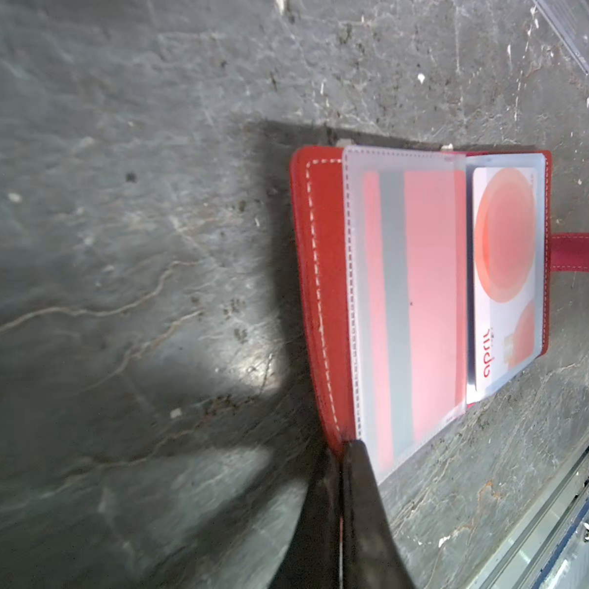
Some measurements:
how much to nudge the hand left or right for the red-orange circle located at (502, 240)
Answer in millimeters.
Close to 67 mm right.
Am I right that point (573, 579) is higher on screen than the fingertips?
No.
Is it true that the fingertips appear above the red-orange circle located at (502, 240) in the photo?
No.
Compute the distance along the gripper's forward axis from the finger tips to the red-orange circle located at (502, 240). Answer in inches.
It's 2.6 in.
